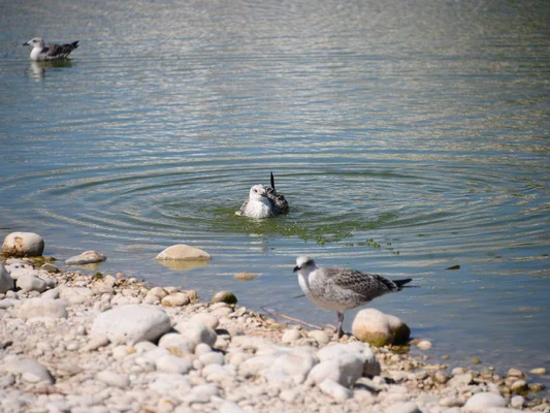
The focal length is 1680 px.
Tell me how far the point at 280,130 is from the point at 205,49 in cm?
3187

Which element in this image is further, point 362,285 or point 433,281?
point 433,281

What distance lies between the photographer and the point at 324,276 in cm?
1985

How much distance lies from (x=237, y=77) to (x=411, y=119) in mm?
15803

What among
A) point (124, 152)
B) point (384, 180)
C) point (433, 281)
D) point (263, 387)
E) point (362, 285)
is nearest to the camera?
point (263, 387)

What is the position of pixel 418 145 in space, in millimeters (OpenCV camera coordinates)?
(3629, -1554, 42556)

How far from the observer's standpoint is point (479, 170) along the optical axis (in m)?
36.9

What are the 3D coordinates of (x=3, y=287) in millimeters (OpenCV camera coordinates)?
(-3663, 1093, 22664)

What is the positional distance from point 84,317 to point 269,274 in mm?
5430

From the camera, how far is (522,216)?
3029 cm

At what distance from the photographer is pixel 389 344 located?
1999 cm

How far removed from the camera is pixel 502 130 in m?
45.0

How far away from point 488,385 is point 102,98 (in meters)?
41.0

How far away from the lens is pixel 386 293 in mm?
21275

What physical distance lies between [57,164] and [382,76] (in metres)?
23.6

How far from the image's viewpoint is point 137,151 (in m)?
42.8

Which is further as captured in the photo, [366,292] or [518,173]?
[518,173]

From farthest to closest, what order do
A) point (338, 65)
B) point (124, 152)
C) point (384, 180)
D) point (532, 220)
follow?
1. point (338, 65)
2. point (124, 152)
3. point (384, 180)
4. point (532, 220)

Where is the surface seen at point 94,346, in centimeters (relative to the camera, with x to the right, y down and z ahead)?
(-195, 151, 1816)

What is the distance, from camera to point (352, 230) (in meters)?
29.4

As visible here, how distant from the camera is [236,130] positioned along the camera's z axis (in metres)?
47.1

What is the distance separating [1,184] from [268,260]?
40.5 ft

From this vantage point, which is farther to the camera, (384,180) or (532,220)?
(384,180)
